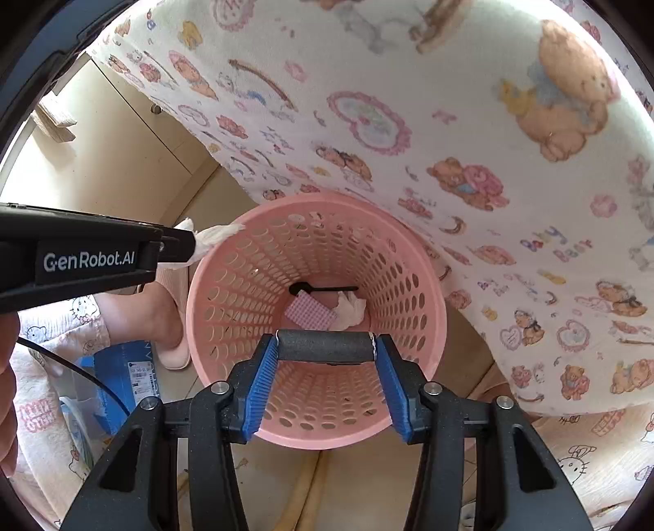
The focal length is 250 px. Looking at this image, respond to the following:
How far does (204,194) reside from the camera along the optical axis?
1.602ft

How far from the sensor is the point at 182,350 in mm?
406

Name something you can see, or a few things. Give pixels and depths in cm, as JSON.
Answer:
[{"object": "dark grey cylinder", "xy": [325, 346], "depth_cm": 12.1}, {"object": "white tissue", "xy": [351, 310], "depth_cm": 40.9}, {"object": "blue box", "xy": [126, 384], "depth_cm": 32.1}]

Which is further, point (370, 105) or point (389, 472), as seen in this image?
point (389, 472)

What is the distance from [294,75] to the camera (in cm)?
7.0

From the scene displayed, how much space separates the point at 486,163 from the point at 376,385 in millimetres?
262

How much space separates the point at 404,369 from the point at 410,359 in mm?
164

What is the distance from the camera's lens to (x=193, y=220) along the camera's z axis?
0.478 metres

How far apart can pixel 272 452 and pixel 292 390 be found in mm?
204

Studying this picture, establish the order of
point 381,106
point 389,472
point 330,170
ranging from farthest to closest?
point 389,472, point 330,170, point 381,106

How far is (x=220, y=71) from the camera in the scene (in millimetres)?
82

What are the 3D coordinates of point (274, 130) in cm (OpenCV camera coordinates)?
(-3.2, -8.8, 13.2)

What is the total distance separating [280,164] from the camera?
20.3 centimetres

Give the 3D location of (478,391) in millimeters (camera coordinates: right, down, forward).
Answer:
(274, 210, 359)

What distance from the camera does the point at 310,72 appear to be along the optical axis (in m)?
0.065

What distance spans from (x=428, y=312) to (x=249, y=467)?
0.451 m

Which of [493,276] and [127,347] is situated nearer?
[493,276]

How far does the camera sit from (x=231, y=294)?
283 millimetres
